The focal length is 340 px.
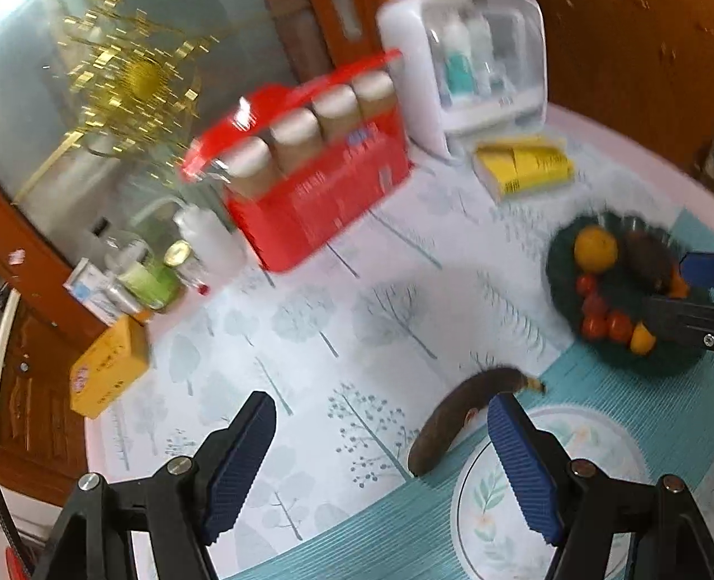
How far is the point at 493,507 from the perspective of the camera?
24.4 centimetres

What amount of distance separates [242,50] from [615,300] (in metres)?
0.645

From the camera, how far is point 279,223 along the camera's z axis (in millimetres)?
411

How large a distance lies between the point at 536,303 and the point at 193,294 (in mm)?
504

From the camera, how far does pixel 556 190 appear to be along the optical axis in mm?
441

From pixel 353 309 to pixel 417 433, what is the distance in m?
0.170

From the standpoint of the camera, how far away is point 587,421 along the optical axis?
259 mm

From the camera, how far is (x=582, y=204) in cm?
41.4

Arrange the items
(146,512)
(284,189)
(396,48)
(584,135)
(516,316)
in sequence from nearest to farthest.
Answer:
(146,512), (516,316), (284,189), (396,48), (584,135)

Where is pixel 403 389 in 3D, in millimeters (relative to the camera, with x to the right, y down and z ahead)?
(47, 101, 340)

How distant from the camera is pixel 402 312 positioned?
0.395 m

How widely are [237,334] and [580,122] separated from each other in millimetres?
750

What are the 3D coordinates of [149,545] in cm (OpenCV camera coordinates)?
(-27.5, 31.9, 28.8)

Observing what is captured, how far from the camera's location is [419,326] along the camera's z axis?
378 mm

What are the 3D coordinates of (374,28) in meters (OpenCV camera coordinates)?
(0.022, -0.473, 0.487)

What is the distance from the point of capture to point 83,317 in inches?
19.42

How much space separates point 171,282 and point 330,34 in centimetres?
49.3

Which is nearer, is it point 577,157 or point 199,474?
point 199,474

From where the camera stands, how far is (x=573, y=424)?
0.862 ft

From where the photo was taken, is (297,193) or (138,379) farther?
(138,379)

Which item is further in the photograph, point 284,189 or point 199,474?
point 284,189

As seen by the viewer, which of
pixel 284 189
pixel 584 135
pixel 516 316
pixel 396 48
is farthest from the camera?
pixel 584 135

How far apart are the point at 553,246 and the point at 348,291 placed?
0.260 meters
